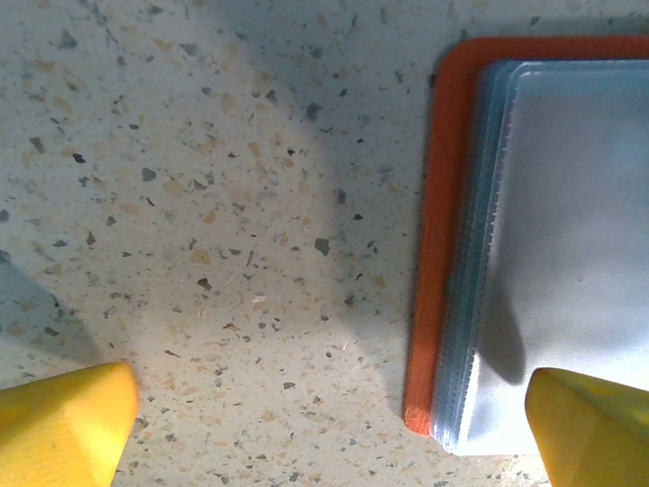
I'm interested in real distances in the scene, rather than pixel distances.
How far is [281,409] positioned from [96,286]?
0.056 meters

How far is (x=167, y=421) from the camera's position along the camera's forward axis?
10.3cm

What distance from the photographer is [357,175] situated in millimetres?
84

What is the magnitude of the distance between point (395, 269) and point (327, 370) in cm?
3.3

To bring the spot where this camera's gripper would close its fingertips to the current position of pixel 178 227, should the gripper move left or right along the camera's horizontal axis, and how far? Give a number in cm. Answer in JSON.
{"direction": "left", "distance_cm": 3.2}

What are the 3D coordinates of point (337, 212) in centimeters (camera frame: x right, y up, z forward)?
(0.3, 0.7, 8.6)

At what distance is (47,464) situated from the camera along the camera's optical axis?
2.58 inches

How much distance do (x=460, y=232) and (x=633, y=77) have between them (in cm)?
4.1

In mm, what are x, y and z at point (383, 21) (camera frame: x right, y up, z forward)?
(11, 41, 73)

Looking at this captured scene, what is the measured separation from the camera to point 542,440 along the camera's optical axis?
3.47 inches

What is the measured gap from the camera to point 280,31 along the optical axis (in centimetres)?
7.1

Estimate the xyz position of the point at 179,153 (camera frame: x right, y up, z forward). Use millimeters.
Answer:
(-29, 18, 78)

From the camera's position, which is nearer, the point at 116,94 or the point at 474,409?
the point at 116,94

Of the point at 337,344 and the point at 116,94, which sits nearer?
the point at 116,94

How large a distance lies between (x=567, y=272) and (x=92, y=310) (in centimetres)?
10.6

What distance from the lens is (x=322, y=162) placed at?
0.082 m

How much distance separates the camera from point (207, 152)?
0.256 feet

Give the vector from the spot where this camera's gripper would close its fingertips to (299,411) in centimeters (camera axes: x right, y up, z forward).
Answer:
(-0.8, -1.2, 1.4)

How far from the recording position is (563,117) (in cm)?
7.3

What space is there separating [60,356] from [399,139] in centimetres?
9.2

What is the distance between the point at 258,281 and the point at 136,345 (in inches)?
1.32

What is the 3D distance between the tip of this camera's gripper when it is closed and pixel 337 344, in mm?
11

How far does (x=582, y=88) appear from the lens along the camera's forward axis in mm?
71

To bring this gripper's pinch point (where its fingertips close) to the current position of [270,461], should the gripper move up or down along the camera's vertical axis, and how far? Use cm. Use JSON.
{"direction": "down", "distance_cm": 2.9}

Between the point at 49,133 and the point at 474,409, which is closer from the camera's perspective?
the point at 49,133
